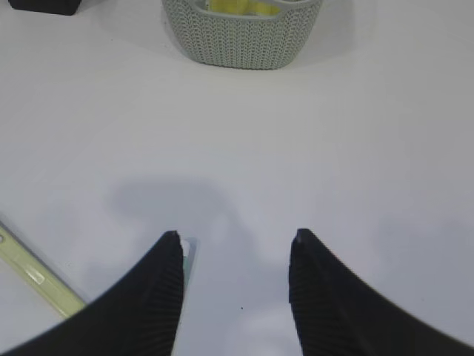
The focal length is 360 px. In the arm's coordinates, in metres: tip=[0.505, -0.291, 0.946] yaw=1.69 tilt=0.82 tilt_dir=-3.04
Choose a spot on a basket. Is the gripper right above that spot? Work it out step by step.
Basket: pixel (216, 38)
Spot straight below the gripper: (227, 283)
Offset right in the picture ≈ -0.010 m
Offset up in the picture ≈ 0.214 m
Picture right, in the arm's axes = (cos(yaw), sin(yaw)) = (cos(1.69), sin(1.69)) = (-0.119, 0.993)
Picture up, in the arm's axes = (-sin(yaw), cos(yaw)) = (-0.993, -0.119)
Move = offset right · picture right + offset up · picture up = -0.010 · (-0.119, 0.993) + 0.214 · (-0.993, -0.119) = (-0.211, -0.035) m
Goal = tip + move = (0.505, -0.291) + (-0.211, -0.035) = (0.294, -0.326) m
Length of the move = √((-0.211)² + (-0.035)²) = 0.214 m
Lined up (within 0.02 m)? 0.214 ≥ 0.02, so no
